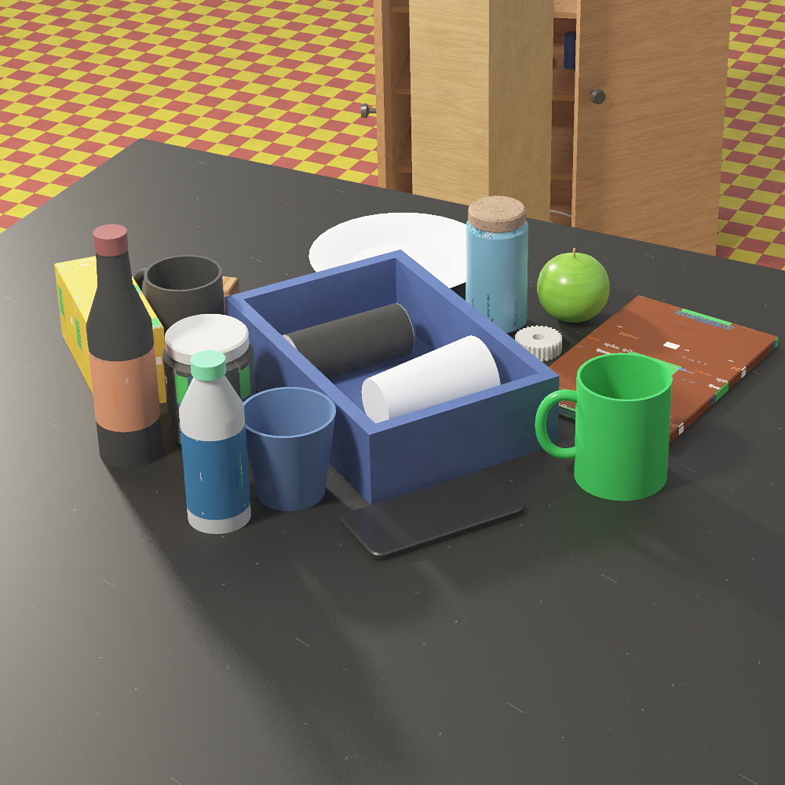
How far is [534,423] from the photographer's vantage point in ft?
6.55

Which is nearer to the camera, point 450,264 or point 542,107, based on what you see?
point 450,264

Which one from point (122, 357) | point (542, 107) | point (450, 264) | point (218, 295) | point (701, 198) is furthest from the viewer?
point (701, 198)

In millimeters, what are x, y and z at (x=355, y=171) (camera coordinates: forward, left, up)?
(4609, 80, 474)

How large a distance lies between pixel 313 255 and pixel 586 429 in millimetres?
512

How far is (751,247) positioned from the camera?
4.26 m

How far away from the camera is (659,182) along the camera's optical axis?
13.274 feet

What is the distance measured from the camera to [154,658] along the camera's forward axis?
1755mm

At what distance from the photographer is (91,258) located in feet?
7.17

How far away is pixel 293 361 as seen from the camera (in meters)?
2.02

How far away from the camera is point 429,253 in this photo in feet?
7.72

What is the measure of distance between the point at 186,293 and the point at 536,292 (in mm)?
402

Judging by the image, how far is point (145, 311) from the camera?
1.95 metres

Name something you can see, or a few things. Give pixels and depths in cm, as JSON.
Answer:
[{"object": "phone", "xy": [431, 515], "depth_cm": 191.0}, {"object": "gear", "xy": [541, 341], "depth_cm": 215.9}]

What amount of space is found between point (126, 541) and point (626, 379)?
47.7cm

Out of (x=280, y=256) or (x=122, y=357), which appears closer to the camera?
(x=122, y=357)

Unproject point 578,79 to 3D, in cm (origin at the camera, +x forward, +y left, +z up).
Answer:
(386.4, -33.5, 56.3)

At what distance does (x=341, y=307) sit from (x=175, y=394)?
0.26m
